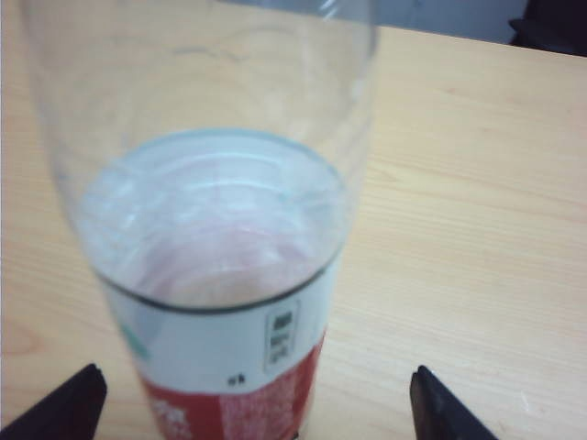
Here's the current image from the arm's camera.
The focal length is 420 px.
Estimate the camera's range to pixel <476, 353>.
22.3cm
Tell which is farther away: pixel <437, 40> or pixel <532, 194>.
pixel <437, 40>
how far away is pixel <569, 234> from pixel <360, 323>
18.0cm
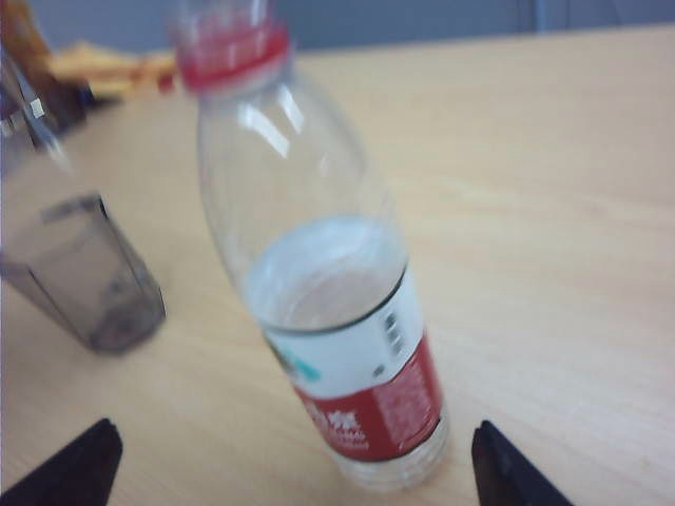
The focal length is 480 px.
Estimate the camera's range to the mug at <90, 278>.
33.6cm
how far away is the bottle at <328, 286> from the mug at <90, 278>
24.9cm
